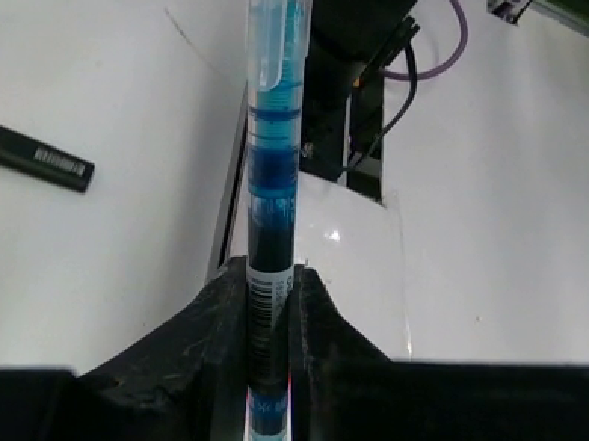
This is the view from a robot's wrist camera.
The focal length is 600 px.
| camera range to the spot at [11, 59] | 433 millimetres |
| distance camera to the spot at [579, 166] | 666 millimetres |
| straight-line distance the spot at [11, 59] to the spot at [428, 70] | 407 millimetres |
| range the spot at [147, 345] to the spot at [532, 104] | 682 millimetres |
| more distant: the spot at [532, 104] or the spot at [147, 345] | the spot at [532, 104] |
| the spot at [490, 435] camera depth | 32 millimetres |
